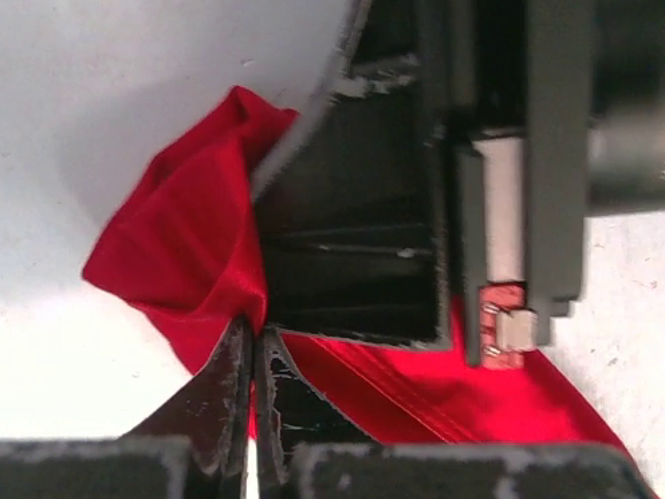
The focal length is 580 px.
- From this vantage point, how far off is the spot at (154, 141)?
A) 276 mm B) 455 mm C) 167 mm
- C)
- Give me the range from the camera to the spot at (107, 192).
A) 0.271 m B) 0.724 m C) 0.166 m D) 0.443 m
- C)
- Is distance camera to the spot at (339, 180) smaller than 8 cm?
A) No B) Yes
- A)
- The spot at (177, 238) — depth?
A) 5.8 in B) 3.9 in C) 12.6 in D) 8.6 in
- A)
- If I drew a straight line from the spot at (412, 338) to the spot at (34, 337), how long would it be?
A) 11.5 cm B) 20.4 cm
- A)
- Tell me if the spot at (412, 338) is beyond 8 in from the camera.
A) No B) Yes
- A)
